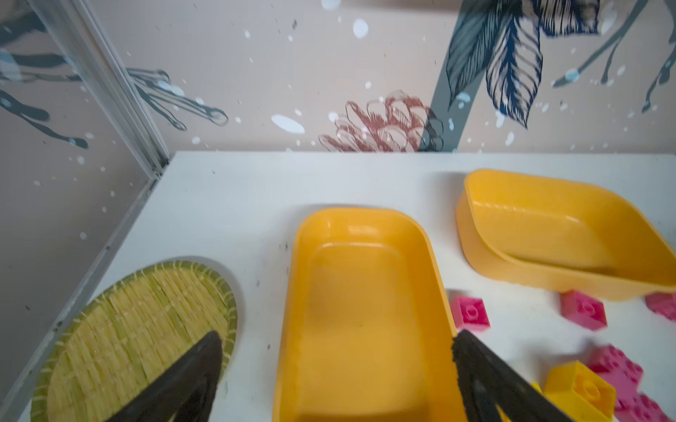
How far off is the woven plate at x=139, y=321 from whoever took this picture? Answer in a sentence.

The woven plate at x=139, y=321 appears at a camera distance of 27.0 cm.

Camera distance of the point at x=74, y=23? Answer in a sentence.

By my estimate, the point at x=74, y=23 is 32.3 cm from the camera.

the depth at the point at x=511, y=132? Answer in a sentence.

By my estimate, the point at x=511, y=132 is 51.2 cm from the camera.

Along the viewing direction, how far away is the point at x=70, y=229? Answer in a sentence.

Looking through the camera, the point at x=70, y=229 is about 33.8 cm away.

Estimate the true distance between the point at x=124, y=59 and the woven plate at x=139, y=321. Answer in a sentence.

Taking depth into account, the point at x=124, y=59 and the woven plate at x=139, y=321 are 37.6 cm apart.

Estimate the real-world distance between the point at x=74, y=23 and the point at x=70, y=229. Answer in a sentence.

The direct distance between the point at x=74, y=23 and the point at x=70, y=229 works out to 26.6 cm.

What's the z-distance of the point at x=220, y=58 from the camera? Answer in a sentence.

The point at x=220, y=58 appears at a camera distance of 38.7 cm.

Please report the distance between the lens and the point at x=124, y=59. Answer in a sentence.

The range from the camera to the point at x=124, y=59 is 37.8 cm.

